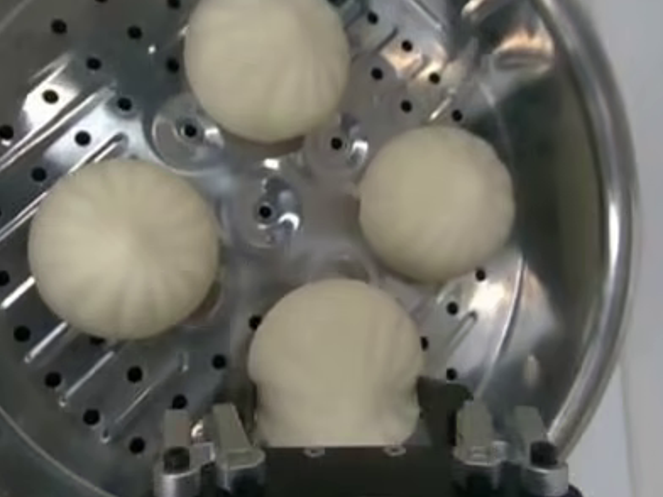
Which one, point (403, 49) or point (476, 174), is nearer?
point (476, 174)

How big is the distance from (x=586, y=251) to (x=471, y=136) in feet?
0.24

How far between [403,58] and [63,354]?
21.7cm

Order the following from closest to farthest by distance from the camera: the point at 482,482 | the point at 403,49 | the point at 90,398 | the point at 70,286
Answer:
the point at 482,482
the point at 70,286
the point at 90,398
the point at 403,49

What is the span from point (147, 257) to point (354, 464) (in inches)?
4.09

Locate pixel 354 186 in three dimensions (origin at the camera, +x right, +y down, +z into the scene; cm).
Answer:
(1.1, -3.0, 27.8)

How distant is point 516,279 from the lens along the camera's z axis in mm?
280

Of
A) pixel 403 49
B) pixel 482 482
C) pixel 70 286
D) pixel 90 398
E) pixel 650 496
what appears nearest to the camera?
pixel 482 482

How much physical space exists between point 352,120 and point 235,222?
0.258 ft

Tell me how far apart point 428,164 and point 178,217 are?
0.379 feet

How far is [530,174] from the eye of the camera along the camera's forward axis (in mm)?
280

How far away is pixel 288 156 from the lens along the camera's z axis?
0.891 feet

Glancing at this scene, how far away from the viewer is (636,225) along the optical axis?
24.1 centimetres

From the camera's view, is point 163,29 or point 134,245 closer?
point 134,245

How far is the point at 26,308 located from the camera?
0.23m

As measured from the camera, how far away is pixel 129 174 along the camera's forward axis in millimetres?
211

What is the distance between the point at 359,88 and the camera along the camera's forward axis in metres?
0.29

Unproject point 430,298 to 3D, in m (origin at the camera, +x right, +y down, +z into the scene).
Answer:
(0.049, 0.025, 0.280)

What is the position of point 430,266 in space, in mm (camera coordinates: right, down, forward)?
(45, 8, 258)

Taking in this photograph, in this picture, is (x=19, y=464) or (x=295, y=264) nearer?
(x=19, y=464)

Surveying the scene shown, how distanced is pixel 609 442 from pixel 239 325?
36.9 centimetres

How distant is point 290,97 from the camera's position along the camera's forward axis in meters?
0.24

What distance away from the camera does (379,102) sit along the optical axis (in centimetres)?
28.7
